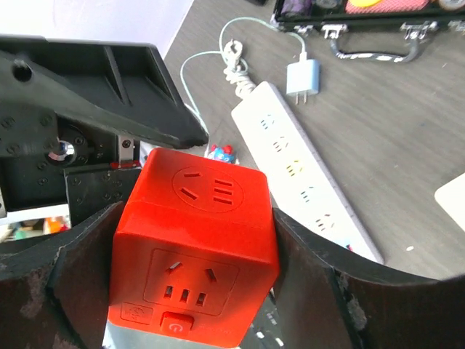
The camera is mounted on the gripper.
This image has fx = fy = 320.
If motion from the red plug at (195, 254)'s position to the white power strip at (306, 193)'s position continued one more equal step, would it end up to the right or left of the white power strip?
A. left B. right
Answer: B
Measuring how far the white power strip is from the red plug, with the tape's end hooked on the white power strip, which way does the tape run across the photo: left or right?
A. right B. left
Answer: B
In a depth map coloured red for near and blue for far, would the red plug be redder than the white power strip?
A. no B. yes
Answer: B
